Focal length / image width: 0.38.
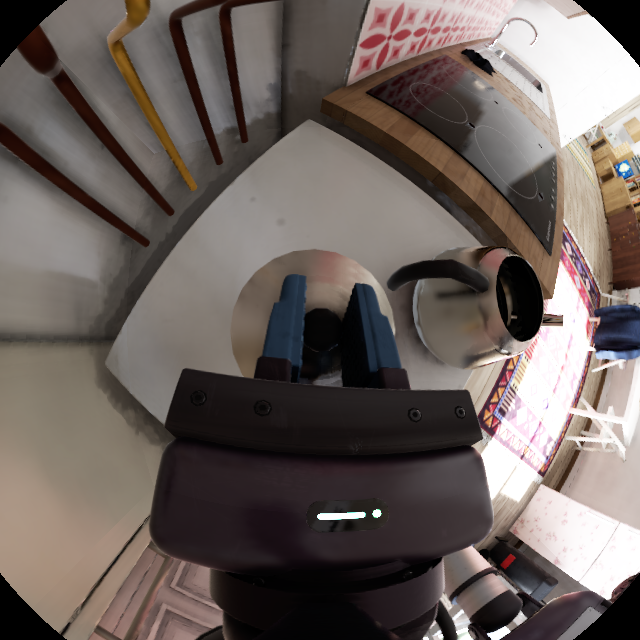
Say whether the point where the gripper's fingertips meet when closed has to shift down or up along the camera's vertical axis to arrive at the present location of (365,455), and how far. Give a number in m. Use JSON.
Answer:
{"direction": "down", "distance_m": 0.043}

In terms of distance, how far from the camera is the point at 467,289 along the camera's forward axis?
0.246 meters

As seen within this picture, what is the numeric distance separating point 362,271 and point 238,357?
0.342ft

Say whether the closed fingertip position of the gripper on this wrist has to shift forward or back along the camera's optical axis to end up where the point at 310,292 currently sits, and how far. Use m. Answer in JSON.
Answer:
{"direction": "forward", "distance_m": 0.021}

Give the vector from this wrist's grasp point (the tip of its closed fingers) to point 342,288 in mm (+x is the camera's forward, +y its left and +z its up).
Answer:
(25, -12, 13)

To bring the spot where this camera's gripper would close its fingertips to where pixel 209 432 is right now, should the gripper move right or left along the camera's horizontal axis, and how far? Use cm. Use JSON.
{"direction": "left", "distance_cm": 3.0}

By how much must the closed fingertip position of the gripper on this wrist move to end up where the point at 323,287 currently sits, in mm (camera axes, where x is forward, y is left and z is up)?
(23, 0, 13)

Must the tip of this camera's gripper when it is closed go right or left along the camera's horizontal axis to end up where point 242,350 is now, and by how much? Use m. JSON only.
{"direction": "left", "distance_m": 0.053}

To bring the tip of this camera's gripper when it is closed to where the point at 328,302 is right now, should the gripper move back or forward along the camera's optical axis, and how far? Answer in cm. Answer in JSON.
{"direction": "forward", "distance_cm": 2.2}

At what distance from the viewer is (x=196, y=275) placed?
33.0 centimetres

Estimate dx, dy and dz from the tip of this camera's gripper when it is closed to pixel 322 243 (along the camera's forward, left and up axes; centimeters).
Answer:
(22.4, -0.1, 10.7)

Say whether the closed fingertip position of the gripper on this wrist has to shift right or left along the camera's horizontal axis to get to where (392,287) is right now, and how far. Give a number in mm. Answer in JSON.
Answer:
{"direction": "right", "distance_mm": 89}

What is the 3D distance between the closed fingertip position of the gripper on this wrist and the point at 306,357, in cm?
3.6

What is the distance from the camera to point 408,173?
0.419m

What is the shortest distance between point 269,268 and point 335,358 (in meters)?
0.074

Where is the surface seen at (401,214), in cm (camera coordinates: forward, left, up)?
(37.5, -13.8, 17.9)

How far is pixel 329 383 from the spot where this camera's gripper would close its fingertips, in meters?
0.052

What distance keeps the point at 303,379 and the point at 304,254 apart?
84 mm

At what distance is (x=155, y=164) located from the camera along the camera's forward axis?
0.306 m

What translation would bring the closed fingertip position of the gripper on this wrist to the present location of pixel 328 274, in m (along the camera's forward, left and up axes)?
(0.028, -0.003, 0.023)
